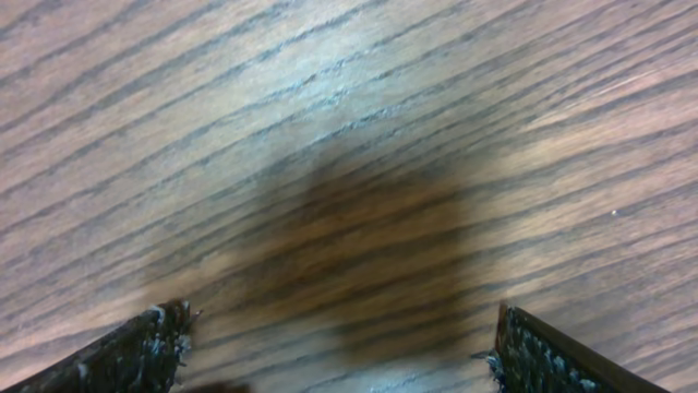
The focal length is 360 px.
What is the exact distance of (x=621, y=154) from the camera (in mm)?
94

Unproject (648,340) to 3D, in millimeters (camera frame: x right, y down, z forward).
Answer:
(84, 40, 98)

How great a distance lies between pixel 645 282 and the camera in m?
0.096

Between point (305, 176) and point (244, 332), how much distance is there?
0.154ft

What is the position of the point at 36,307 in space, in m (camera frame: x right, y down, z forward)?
(-0.087, 0.032, 0.099)

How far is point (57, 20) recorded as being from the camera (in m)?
0.093

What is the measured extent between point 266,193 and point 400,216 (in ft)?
0.121

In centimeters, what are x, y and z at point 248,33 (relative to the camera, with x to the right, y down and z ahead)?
(-2.6, -4.3, 9.3)

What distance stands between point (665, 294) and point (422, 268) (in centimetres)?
6.8

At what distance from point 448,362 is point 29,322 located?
118 mm

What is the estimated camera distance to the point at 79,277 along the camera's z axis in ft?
0.322

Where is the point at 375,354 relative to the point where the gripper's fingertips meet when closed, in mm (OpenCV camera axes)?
(9, 10, 4)

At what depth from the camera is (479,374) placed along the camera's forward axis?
0.324ft

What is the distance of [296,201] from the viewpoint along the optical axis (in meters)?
0.096

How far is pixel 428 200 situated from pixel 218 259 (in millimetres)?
59

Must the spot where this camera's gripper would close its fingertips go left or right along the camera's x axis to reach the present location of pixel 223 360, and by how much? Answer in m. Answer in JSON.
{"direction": "left", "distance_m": 0.034}

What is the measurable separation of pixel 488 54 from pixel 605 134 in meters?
0.038

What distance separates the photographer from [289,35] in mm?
93

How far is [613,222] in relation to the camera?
9.5cm

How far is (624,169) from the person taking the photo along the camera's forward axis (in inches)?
3.72

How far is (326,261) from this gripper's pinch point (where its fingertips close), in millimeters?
18
